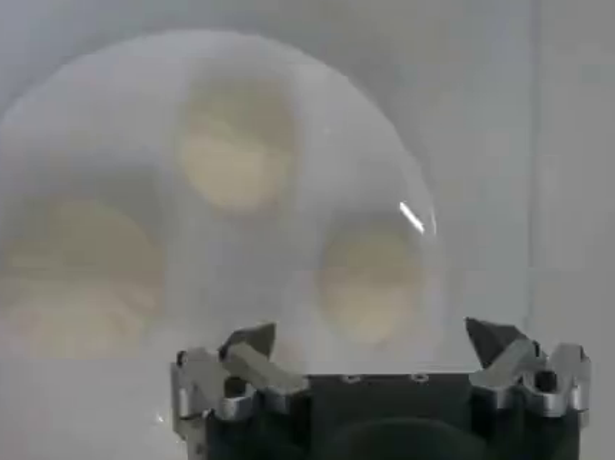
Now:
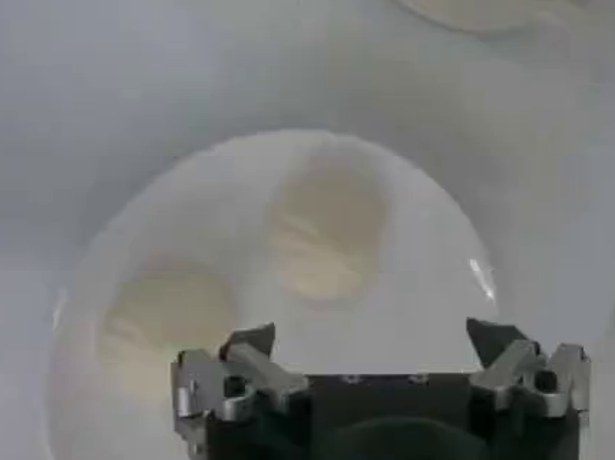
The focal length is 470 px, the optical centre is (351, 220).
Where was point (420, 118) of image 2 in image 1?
[316, 19]
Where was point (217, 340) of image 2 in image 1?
[144, 275]
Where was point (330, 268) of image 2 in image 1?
[255, 181]
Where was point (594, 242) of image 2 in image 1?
[503, 131]
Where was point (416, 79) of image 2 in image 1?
out of view
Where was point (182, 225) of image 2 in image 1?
[76, 148]
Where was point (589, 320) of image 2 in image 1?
[515, 205]
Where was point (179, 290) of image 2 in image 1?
[87, 223]
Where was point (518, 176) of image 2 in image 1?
[422, 73]
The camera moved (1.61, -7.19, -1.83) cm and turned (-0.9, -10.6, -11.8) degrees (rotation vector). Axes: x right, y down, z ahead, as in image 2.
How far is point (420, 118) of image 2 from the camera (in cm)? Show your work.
Same point in image 1: (316, 19)
Lens distortion: small
With the camera's turn undone = (316, 19) rotated by (0.9, 10.6, 11.8) degrees = (446, 14)
Disparity in y = 14 − 118 = -104 px
Pixels from centre = 14 − 220 = -206 px
Depth = (focal length × move down − pixels from centre × move ahead) / disparity = (470 × (-7.19) − (-206) × (-1.83)) / (-104) = (-3379.3 − 376.98) / (-104) = -3756.28 / (-104) = 36.1 cm
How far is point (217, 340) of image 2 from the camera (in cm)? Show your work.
Same point in image 1: (144, 275)
Lens distortion: small
With the camera's turn undone = (144, 275) rotated by (0.9, 10.6, 11.8) degrees = (235, 232)
Disparity in y = 232 − 340 = -108 px
Pixels from centre = 232 − 220 = 12 px
Depth = (focal length × move down − pixels from centre × move ahead) / disparity = (470 × (-7.19) − 12 × (-1.83)) / (-108) = (-3379.3 − (-21.96)) / (-108) = -3357.34 / (-108) = 31.1 cm
